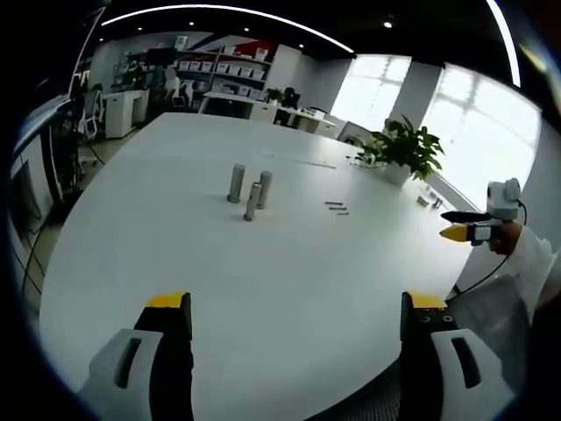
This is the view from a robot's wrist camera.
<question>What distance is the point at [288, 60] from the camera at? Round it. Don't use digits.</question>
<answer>Four hundred six centimetres</answer>
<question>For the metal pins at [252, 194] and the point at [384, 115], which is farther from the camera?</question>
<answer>The point at [384, 115]</answer>
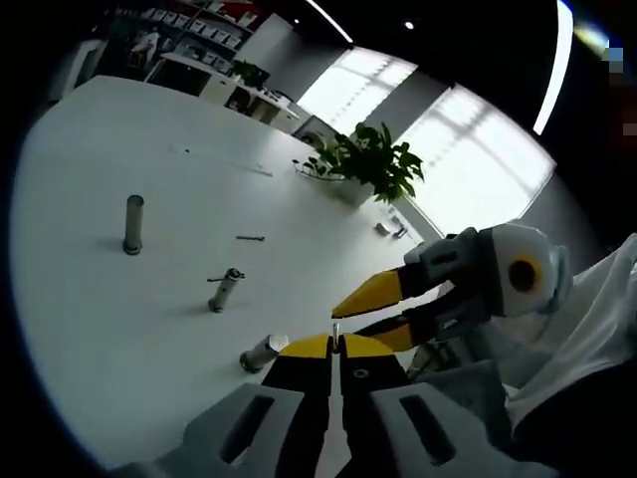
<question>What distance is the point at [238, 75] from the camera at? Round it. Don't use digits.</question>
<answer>Two hundred ten centimetres</answer>
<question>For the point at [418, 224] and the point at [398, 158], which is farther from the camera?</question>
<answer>The point at [418, 224]</answer>
